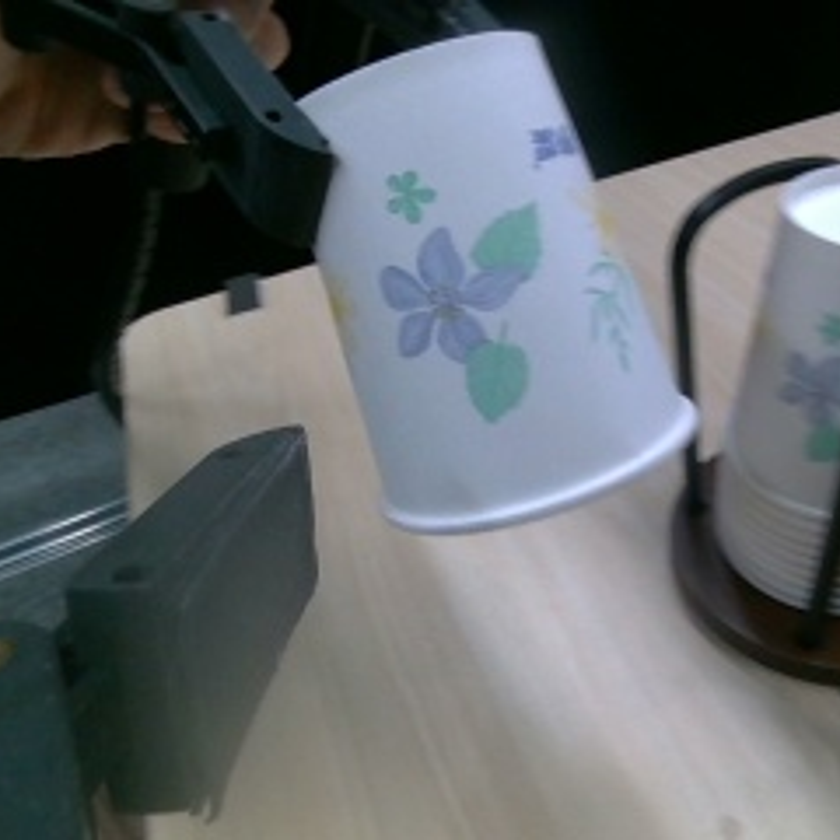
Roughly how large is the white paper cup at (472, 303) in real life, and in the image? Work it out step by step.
Real span ≈ 8.4 cm
Endpoints: (372, 69), (559, 506)
Span in the image = √((559 - 372)² + (506 - 69)²) = 475 px
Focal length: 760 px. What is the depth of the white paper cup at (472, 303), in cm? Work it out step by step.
Depth = focal length · real span / span in the image = 760 · 8.4 / 475 = 13.4 cm
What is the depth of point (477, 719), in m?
0.24
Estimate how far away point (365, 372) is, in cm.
15.0
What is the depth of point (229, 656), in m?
0.07
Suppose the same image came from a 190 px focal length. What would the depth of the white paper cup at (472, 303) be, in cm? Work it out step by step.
Depth = focal length · real span / span in the image = 190 · 8.4 / 475 = 3.4 cm
